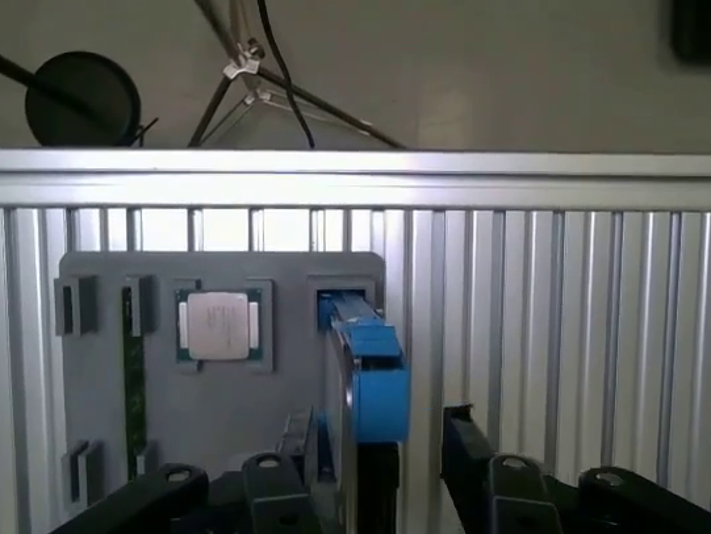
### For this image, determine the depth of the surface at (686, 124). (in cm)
120.0 centimetres

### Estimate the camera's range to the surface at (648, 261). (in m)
0.361 metres

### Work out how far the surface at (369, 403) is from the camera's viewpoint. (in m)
0.179 metres

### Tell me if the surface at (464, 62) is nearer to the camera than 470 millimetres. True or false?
False

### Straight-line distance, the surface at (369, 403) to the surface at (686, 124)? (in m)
1.318 metres

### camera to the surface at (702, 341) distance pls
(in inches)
14.3 inches

